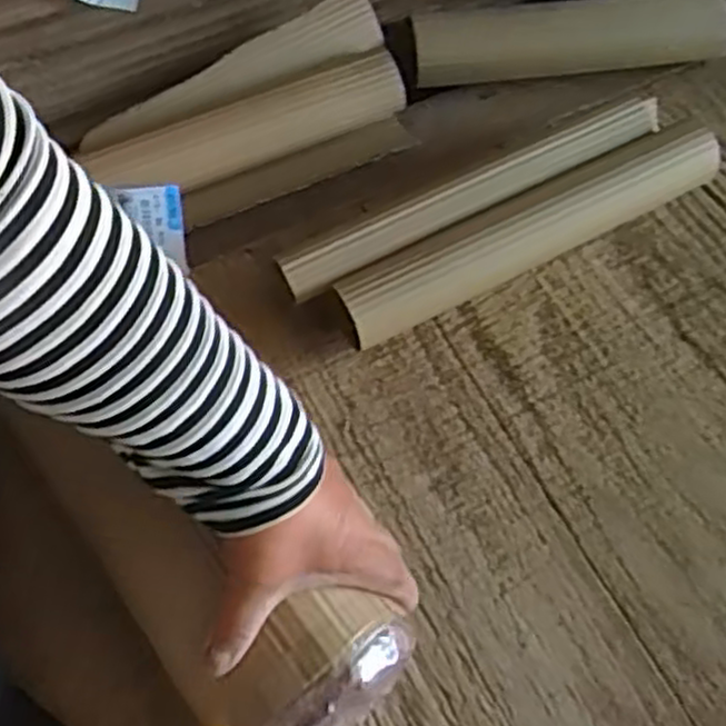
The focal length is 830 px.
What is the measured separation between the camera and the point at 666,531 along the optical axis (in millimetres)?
587

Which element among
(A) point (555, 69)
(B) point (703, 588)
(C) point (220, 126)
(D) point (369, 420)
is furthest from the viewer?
(A) point (555, 69)

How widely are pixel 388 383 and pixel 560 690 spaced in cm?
24.7

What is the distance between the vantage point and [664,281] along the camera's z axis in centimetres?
69.6

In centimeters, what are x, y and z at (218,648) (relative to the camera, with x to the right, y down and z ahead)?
(-7.5, 14.9, 43.3)

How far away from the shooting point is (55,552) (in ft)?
2.116

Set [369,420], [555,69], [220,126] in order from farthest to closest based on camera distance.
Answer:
1. [555,69]
2. [220,126]
3. [369,420]

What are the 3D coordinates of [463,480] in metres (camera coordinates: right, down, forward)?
(0.073, 0.086, 0.608)

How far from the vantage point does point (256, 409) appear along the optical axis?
0.402 metres

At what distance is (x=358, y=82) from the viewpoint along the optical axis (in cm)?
72.0

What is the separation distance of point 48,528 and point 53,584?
0.043 m

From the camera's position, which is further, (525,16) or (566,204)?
(525,16)

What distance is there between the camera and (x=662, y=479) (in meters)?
0.605

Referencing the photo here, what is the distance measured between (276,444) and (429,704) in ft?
0.745

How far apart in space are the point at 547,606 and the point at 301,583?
197 mm

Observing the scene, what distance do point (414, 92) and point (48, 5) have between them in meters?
0.335

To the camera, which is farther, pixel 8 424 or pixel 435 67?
pixel 435 67

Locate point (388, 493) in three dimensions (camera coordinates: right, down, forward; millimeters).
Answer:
(18, 94, 602)

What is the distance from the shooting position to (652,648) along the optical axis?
54.9 centimetres

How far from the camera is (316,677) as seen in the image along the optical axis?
435mm

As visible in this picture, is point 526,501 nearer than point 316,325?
Yes

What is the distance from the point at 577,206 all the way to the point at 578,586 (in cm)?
30.3

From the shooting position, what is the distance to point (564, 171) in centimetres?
68.0
